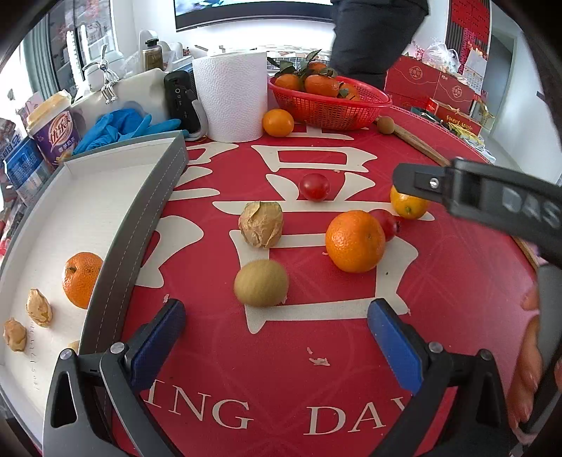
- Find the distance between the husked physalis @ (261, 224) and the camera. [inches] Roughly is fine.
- 5 inches
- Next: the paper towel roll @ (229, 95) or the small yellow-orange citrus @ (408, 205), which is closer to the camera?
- the small yellow-orange citrus
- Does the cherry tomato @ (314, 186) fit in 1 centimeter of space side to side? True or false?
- false
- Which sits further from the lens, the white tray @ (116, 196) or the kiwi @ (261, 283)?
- the white tray
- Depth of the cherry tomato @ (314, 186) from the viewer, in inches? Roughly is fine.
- 6 inches
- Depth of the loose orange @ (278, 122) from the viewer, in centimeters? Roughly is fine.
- 20 centimeters
